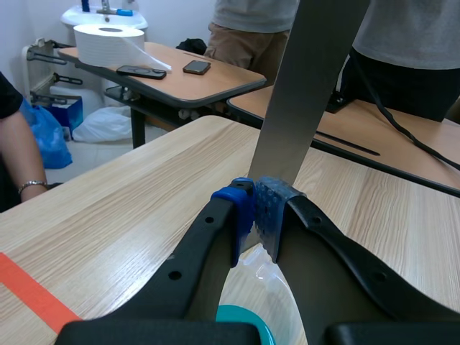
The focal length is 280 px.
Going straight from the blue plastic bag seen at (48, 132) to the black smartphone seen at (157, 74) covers 42.1 in.
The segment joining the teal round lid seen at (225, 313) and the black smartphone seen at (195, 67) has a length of 38.2 in.
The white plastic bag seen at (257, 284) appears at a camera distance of 12.7 in.
